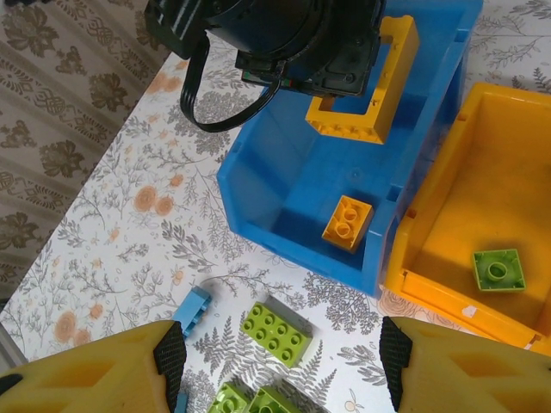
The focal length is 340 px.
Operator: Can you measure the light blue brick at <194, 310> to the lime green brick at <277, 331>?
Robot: About 9.5 cm.
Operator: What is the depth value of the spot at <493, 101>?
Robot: About 26.2 cm.
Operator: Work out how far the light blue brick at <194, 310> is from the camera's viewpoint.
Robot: About 35.2 cm.
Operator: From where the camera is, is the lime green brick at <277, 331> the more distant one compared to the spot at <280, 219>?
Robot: No.
